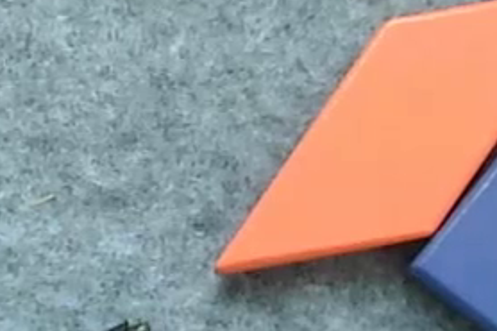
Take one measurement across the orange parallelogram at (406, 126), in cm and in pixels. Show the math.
Real size ≈ 2.5 cm
Edge pixels: (342, 81), (475, 175)
Size in the image = √((475 - 342)² + (175 - 81)²) = 163 px
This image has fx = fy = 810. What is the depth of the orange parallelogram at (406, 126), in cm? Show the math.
Depth = focal length · real size / size in the image = 810 · 2.5 / 163 = 12.4 cm
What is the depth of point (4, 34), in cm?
14.4
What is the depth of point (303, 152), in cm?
12.7
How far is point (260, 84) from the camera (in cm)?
13.8
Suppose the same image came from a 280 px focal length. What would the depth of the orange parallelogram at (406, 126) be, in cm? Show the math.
Depth = focal length · real size / size in the image = 280 · 2.5 / 163 = 4.3 cm
